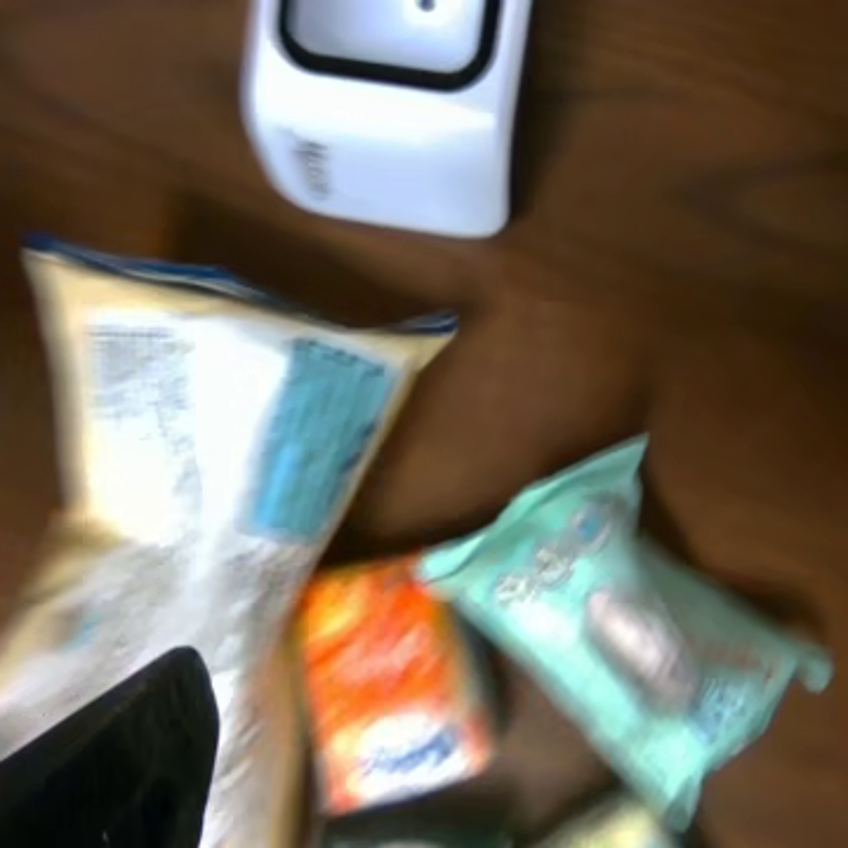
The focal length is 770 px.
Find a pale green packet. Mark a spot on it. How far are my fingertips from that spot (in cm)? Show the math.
Where the fingertips would meet: pixel (526, 701), depth ≈ 9.5 cm
Pale green packet: pixel (658, 660), depth ≈ 23.4 cm
Ahead = object depth − fingertip depth = 23.4 − 9.5 = 13.9 cm
Right of the fingertips ≈ 4.0 cm
Down from the fingertips ≈ 3.9 cm
Straight-line distance = √(ahead² + right² + down²) = √(13.9² + 4.0² + 3.9²) = 15.0 cm
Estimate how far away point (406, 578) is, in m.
0.250
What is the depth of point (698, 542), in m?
0.279
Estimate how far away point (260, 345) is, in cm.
23.2
